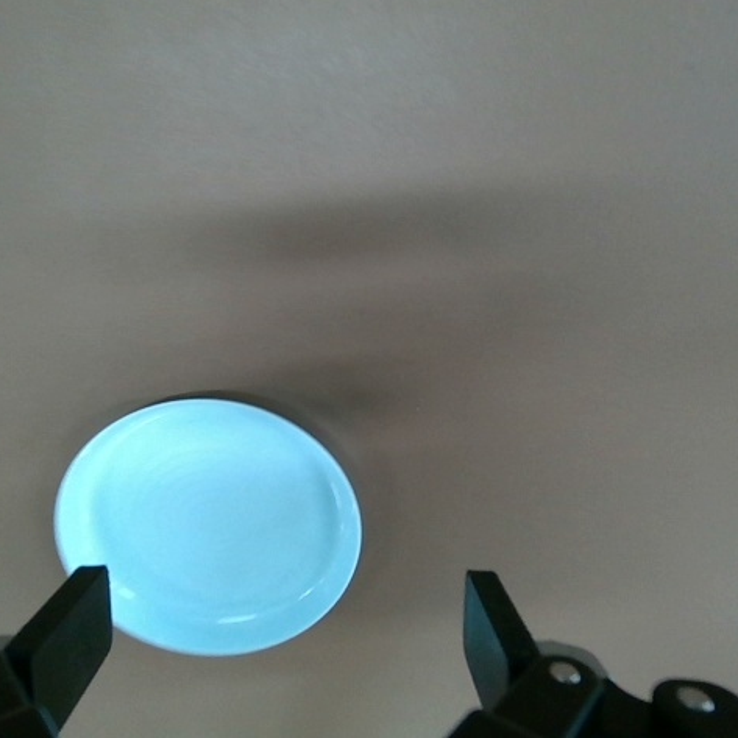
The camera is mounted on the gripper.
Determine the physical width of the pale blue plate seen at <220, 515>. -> About 7.4 inches.
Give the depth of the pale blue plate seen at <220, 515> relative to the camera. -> Roughly 15.1 inches.
